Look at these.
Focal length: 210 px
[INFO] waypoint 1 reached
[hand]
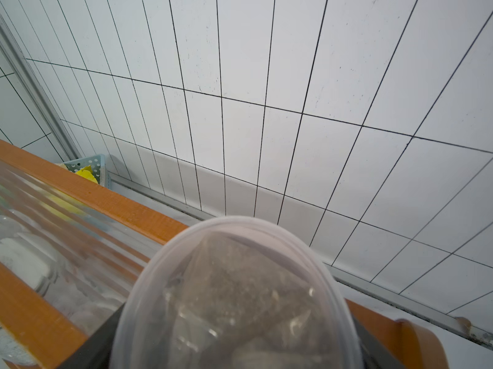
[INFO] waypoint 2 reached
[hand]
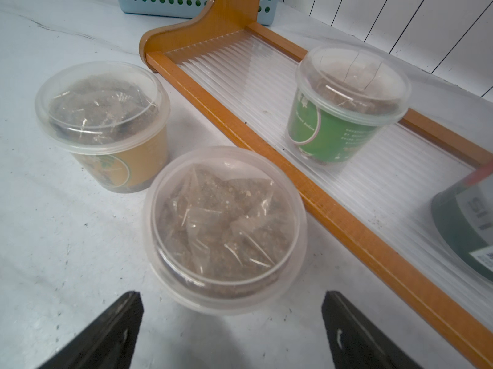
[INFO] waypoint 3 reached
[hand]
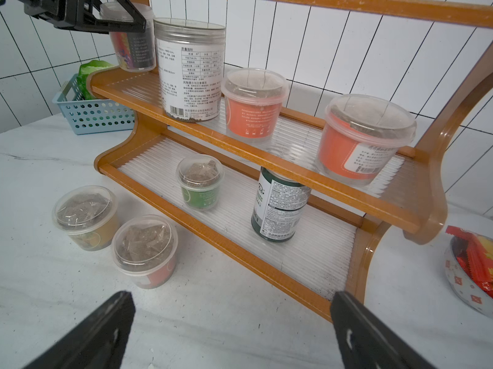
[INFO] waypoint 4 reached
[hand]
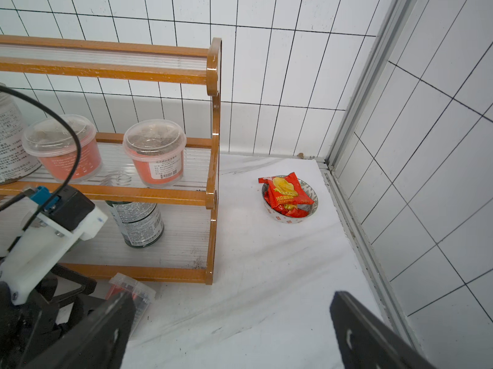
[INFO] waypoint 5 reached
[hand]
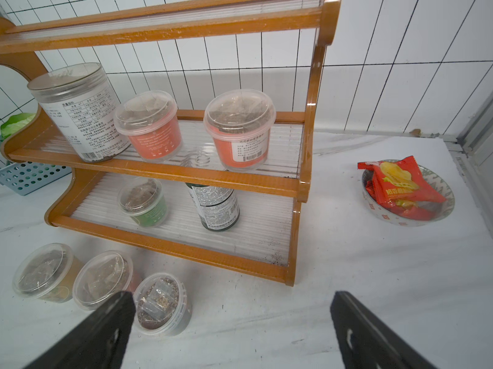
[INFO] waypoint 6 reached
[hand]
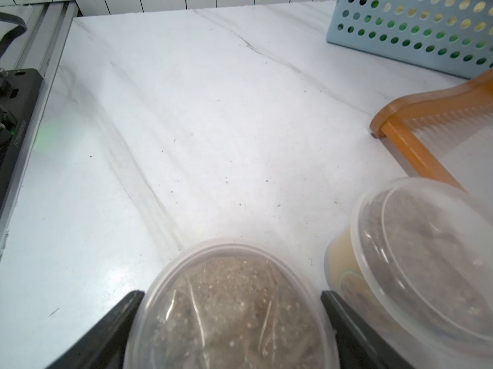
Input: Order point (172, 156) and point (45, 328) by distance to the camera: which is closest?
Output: Point (45, 328)
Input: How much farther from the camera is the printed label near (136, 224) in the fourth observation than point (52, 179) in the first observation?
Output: 122 mm
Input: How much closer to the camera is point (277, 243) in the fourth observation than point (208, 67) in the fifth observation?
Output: 99 mm
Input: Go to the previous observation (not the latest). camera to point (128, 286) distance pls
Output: About 280 mm
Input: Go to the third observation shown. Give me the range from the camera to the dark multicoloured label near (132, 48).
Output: About 289 mm
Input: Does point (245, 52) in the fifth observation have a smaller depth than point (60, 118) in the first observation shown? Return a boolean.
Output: True
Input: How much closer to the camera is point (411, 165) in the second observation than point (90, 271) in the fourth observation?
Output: 112 mm
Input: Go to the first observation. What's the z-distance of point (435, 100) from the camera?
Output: About 242 mm
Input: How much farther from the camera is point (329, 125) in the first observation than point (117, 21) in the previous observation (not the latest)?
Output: 72 mm
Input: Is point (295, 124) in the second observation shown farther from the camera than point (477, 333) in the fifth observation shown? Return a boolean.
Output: False
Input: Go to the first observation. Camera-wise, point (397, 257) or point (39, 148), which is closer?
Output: Point (397, 257)
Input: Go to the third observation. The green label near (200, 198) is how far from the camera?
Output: About 332 mm
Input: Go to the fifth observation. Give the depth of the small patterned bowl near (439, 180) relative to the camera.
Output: About 348 mm
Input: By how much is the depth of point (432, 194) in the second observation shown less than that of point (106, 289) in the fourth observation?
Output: 121 mm
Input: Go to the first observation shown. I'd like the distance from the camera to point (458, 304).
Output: About 394 mm
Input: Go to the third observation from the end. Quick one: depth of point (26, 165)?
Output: About 263 mm
